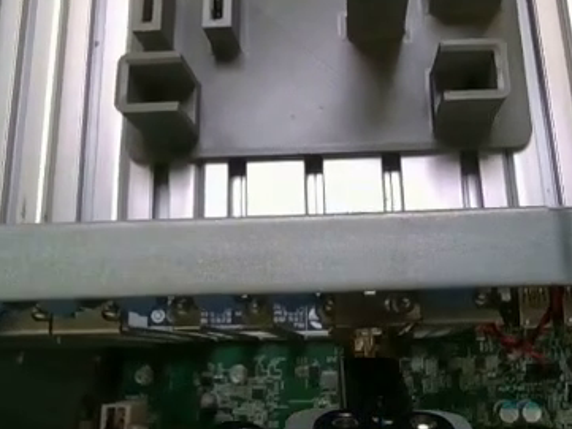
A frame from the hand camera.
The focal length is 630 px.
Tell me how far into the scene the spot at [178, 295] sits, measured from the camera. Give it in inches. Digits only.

5.3

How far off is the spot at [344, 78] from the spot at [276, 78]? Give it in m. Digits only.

0.036

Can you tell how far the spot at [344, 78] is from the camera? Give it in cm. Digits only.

32.4

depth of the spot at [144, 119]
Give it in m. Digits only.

0.295

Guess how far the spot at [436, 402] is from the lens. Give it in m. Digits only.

0.265

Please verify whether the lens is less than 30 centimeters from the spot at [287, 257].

Yes

